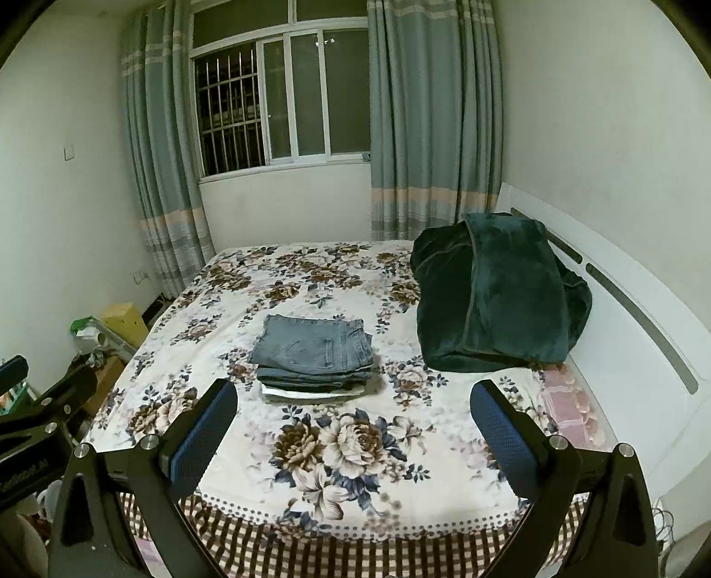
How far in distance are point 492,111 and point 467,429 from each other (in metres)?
2.039

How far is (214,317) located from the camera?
1.352 metres

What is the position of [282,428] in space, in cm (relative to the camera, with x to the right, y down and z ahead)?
(-23.8, 45.5, 82.7)

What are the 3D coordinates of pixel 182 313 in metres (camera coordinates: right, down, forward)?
(-0.988, 0.127, 1.399)

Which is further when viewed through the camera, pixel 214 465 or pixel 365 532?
pixel 214 465

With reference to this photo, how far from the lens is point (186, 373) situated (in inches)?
39.70

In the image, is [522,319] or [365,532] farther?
[522,319]

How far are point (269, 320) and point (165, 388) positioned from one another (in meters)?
0.573

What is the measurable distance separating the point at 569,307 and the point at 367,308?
94.9 centimetres

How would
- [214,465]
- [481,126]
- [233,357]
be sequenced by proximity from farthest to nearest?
[481,126], [233,357], [214,465]

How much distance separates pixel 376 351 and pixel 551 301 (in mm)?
753

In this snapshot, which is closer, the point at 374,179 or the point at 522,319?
the point at 522,319

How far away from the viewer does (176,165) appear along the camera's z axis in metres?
1.830

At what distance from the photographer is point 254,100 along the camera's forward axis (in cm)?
194.1

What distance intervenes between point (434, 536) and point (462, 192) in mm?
2022

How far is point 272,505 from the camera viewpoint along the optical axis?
0.595 meters

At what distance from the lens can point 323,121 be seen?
1.942 metres

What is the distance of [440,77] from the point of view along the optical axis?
1.526 meters

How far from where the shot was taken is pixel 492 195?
1884 millimetres

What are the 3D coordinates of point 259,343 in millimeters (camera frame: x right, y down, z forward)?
(-297, 166, 827)

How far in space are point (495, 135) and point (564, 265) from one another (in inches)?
44.65

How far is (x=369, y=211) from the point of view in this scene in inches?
83.13

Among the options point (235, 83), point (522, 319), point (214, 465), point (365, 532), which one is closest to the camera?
point (365, 532)
